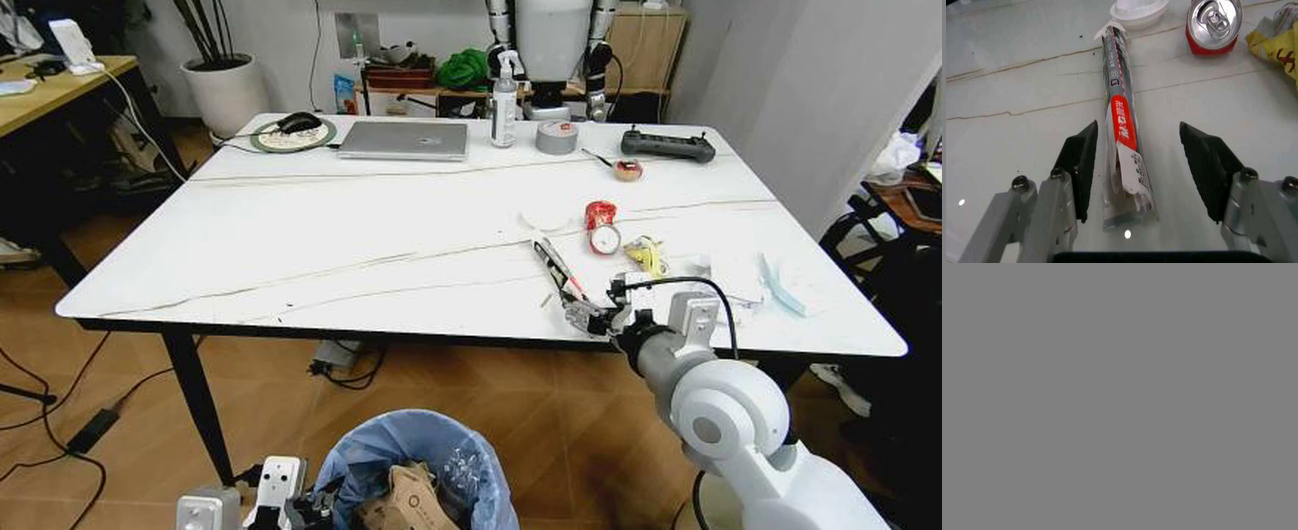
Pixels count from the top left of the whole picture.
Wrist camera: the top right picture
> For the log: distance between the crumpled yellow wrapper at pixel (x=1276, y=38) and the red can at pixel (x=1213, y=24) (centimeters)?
5.5
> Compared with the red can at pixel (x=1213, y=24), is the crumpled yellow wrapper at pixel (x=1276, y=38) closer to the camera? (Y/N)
Y
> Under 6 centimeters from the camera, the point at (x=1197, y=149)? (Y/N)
N
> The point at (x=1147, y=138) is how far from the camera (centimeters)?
15.4
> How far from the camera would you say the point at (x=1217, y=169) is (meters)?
0.084
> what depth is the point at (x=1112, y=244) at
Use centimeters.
11.3
